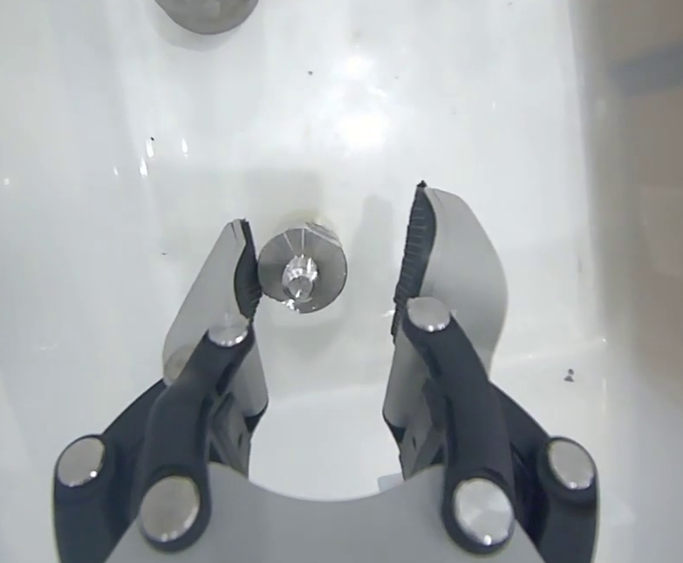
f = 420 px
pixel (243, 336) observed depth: 8.9cm
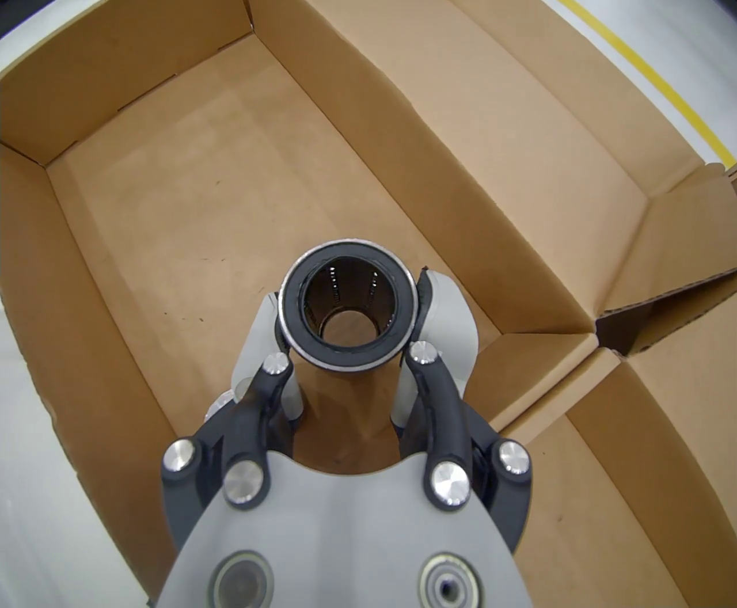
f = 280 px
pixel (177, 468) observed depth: 6.4cm
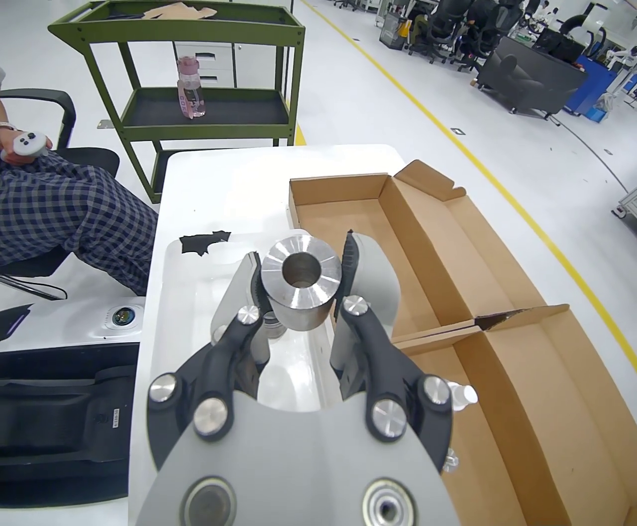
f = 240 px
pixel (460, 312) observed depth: 34.2cm
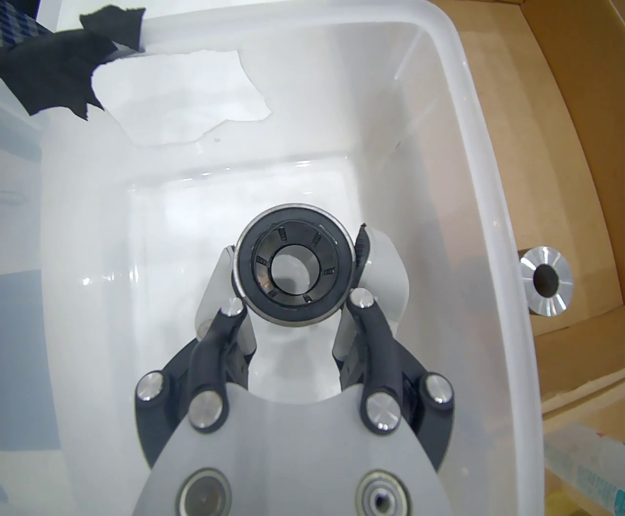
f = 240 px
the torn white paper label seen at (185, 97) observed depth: 10.7cm
